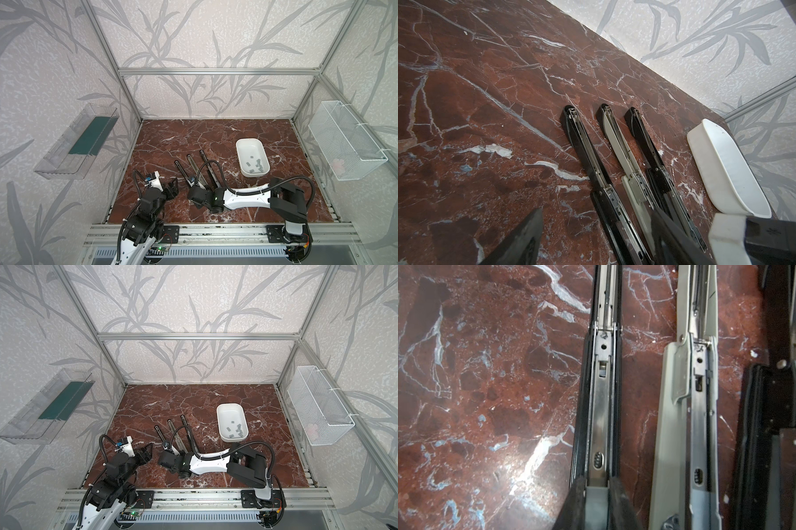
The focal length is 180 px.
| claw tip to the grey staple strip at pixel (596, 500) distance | 10 millimetres. |
